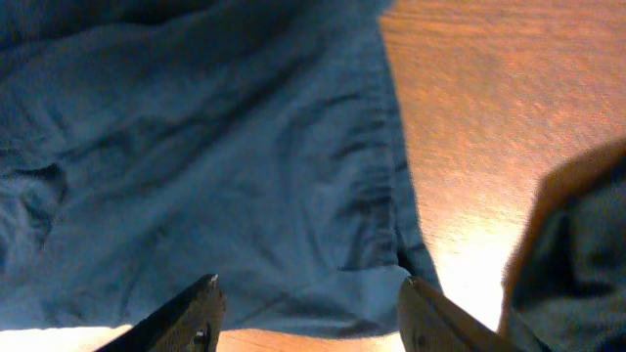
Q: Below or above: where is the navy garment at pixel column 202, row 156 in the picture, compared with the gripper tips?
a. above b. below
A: a
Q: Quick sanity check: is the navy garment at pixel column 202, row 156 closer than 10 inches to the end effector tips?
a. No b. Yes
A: b
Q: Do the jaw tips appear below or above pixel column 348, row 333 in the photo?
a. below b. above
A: b
